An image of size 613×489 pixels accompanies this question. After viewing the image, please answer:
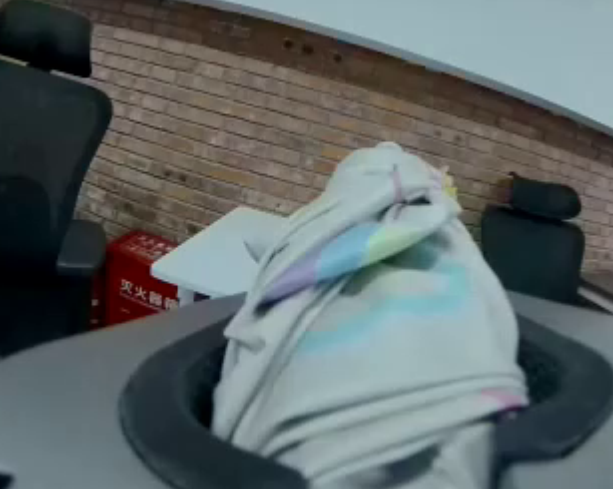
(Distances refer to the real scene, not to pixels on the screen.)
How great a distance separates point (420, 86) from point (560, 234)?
846 millimetres

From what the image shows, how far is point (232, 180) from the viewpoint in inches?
44.26

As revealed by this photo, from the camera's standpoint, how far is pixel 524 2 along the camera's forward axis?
0.70 meters

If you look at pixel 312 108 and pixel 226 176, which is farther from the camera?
pixel 226 176

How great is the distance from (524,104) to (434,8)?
58.6 cm

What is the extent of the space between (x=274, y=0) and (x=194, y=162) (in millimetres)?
658

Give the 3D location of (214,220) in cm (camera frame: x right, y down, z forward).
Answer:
(-34.9, -8.1, 117.4)

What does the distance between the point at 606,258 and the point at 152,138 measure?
2210mm

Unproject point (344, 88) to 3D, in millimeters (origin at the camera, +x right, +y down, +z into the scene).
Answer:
(126, -562, 994)

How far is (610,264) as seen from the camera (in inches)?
46.35

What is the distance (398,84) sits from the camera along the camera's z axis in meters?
0.97

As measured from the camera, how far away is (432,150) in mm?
1043

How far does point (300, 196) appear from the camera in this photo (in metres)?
1.12

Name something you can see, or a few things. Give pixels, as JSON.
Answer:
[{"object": "cloth", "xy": [374, 316]}]

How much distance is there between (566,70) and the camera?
2.540 feet

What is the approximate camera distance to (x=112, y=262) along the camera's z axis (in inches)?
41.53
